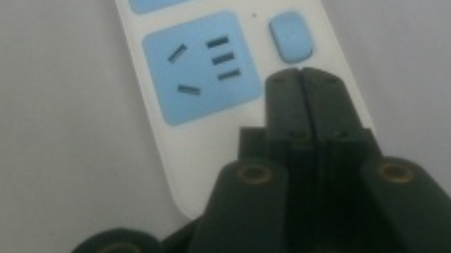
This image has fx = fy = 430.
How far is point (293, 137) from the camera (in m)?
0.082
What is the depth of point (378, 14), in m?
0.190
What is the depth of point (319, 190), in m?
0.080
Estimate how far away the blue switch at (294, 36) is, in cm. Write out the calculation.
True span ≈ 1.2 cm
Opposite edges: (275, 43), (306, 32)
Span in pixels = sqrt((306 - 275)^2 + (43 - 32)^2) = 33 px
Depth = focal length * true span / span in pixels = 430 * 1.2 / 33 = 15.6 cm
